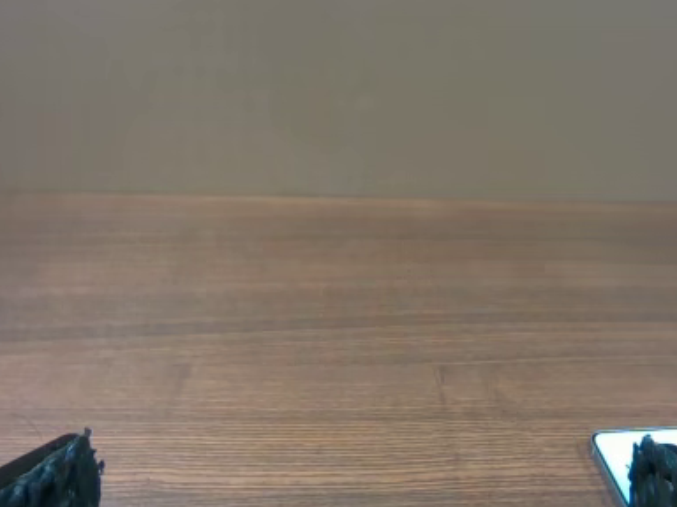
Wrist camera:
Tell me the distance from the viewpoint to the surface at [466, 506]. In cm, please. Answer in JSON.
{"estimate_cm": 28.1}
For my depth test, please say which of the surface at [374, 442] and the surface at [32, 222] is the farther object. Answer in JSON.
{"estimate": "surface at [32, 222]"}
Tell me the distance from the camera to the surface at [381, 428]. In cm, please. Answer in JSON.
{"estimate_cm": 33.2}
